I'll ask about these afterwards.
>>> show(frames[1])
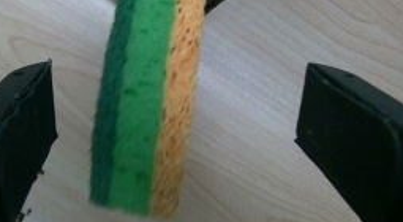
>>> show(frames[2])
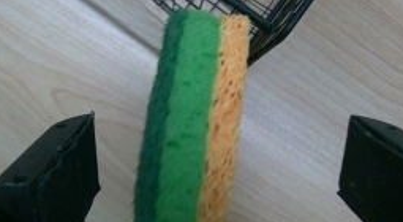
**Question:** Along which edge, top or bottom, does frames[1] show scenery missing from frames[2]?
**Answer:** bottom

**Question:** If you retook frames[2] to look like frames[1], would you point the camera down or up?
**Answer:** down

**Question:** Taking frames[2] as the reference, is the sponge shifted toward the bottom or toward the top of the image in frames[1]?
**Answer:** toward the top

